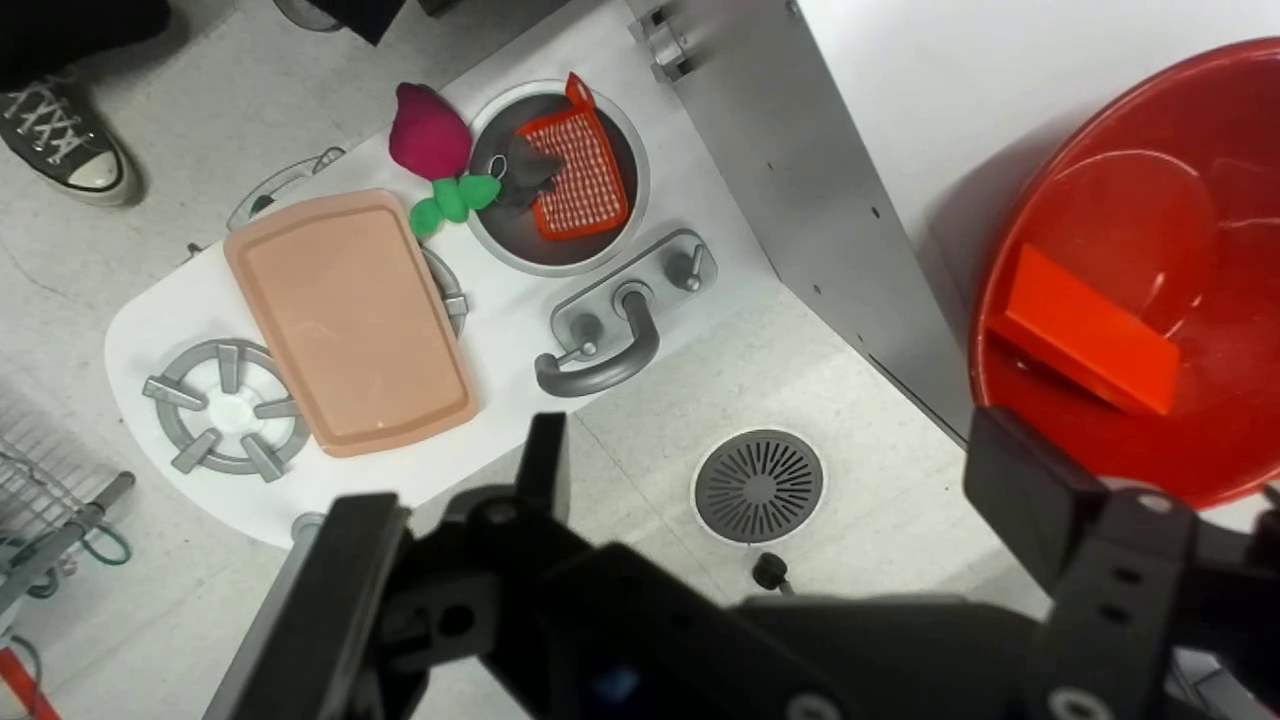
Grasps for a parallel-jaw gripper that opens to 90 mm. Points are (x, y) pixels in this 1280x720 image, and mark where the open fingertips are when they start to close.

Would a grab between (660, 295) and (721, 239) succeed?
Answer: No

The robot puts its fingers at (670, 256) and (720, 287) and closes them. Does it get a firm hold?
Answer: Yes

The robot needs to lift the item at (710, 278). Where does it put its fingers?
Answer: [[664, 247], [729, 292]]

